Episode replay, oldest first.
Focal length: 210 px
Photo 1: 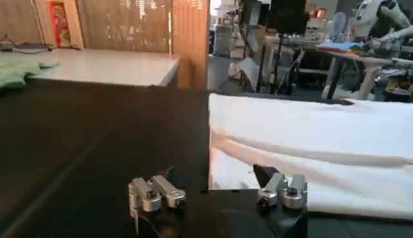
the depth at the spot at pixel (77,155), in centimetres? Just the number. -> 28.6
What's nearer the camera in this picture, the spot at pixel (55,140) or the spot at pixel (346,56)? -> spot at pixel (55,140)
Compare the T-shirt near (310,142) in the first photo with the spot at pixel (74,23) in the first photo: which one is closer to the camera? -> T-shirt near (310,142) in the first photo
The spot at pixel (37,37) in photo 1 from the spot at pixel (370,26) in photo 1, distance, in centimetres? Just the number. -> 327.2
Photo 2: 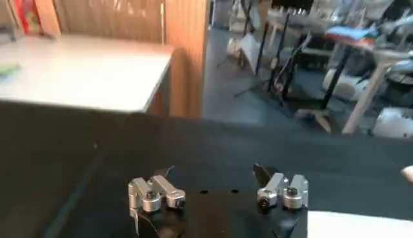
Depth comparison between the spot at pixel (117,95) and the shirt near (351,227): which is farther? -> spot at pixel (117,95)
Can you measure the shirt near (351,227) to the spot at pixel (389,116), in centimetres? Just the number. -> 209.3
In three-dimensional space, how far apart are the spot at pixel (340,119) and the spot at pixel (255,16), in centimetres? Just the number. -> 217.6
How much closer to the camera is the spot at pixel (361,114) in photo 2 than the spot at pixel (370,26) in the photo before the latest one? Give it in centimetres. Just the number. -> 85.2
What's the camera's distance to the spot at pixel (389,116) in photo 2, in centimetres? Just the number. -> 182.4
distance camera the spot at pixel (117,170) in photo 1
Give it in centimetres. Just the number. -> 26.4
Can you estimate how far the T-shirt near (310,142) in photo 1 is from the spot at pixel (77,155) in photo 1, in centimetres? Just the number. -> 34.6
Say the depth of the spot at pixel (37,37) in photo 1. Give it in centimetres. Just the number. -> 135.2
